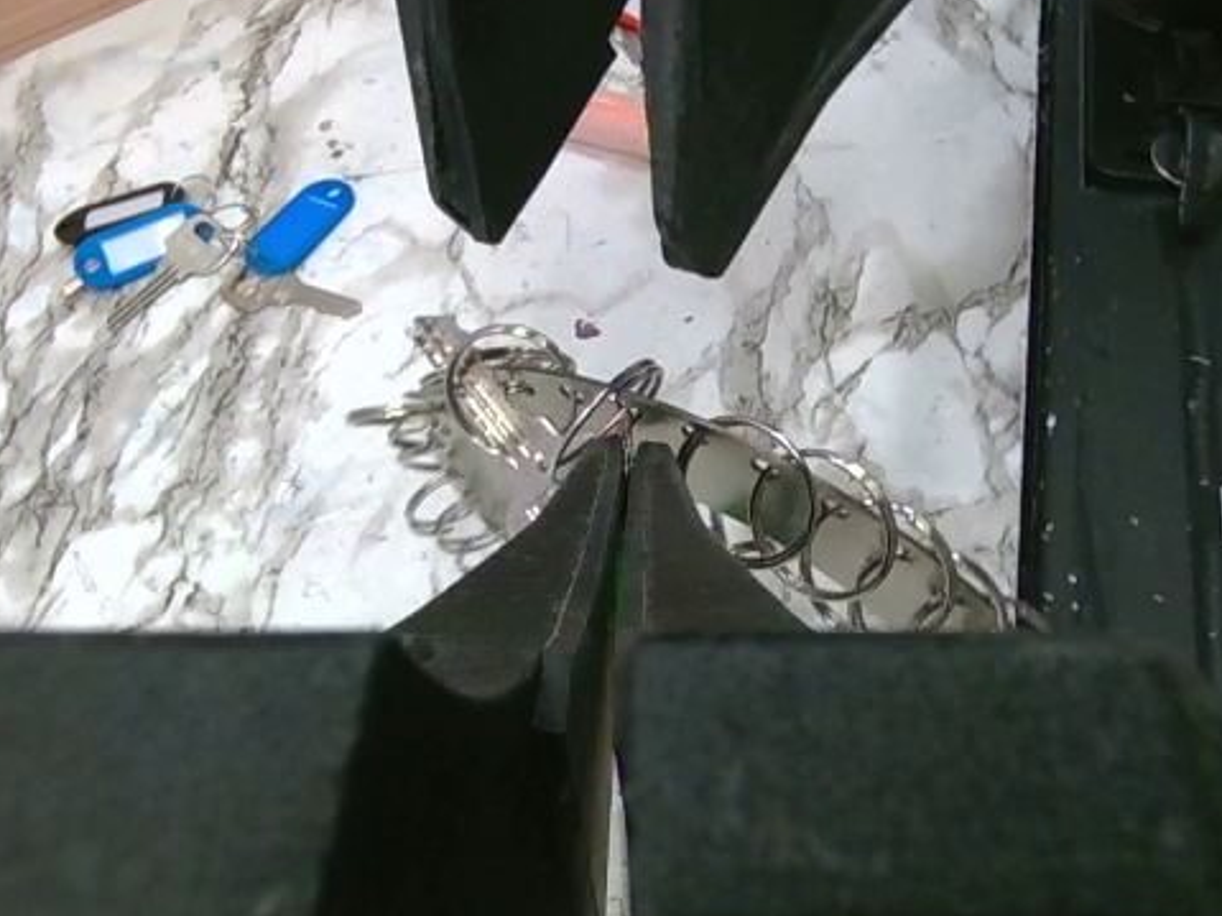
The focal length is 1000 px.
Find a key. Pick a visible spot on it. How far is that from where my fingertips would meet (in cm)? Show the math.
Where the fingertips would meet: pixel (631, 466), depth ≈ 14.9 cm
Key: pixel (200, 248), depth ≈ 36.3 cm
Ahead = object depth - fingertip depth = 36.3 - 14.9 = 21.4 cm
Right of the fingertips ≈ -16.7 cm
Down from the fingertips ≈ -5.2 cm
Total distance = √(ahead² + right² + down²) = √(21.4² + (-16.7)² + (-5.2)²) = 27.6 cm
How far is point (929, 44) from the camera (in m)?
0.398
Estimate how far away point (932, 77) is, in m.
0.386
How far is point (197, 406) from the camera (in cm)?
32.6
